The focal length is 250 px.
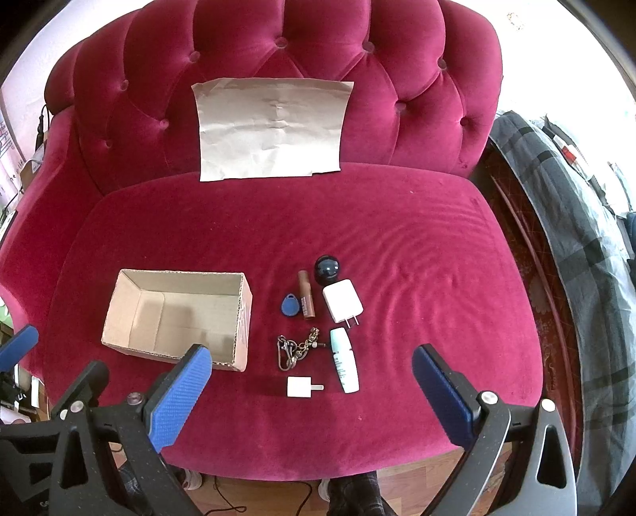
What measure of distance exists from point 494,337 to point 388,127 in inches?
19.38

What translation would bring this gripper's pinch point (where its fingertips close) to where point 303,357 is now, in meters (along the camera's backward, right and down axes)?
(-0.197, -0.015, 0.078)

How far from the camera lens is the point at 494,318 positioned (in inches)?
14.33

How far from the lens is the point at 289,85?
1.162 ft

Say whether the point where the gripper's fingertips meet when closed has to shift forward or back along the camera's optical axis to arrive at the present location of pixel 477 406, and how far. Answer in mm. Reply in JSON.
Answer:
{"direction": "back", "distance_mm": 68}

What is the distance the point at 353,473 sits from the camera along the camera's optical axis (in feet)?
0.89

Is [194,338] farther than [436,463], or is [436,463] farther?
[436,463]

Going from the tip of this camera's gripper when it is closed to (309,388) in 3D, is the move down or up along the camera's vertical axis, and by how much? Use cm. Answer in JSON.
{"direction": "down", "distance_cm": 10.7}

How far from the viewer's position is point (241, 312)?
286 millimetres

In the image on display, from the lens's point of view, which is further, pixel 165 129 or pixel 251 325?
pixel 165 129

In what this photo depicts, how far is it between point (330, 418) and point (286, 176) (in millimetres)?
459

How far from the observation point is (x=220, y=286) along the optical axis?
0.33 m

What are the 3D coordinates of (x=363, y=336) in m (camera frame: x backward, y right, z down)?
(-0.345, 0.072, 0.090)

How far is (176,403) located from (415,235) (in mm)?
451

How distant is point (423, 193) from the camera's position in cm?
48.9

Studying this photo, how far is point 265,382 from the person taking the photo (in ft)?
1.01

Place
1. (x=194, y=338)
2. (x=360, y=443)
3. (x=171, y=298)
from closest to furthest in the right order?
(x=360, y=443) → (x=194, y=338) → (x=171, y=298)

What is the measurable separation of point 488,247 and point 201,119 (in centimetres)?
67.6

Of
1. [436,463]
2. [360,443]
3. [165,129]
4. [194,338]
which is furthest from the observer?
[436,463]

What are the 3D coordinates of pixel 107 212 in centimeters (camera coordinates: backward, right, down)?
(-44.3, -52.4, -16.0)

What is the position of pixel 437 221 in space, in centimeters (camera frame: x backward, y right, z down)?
(-45.1, 25.4, -11.1)

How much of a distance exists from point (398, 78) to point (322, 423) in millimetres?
646

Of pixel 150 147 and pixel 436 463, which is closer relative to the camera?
pixel 150 147

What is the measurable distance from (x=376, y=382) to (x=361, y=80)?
1.826 feet

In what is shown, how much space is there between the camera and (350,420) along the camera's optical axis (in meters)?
0.29

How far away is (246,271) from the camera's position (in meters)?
0.38

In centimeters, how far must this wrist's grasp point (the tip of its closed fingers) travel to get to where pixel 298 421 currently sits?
22.7
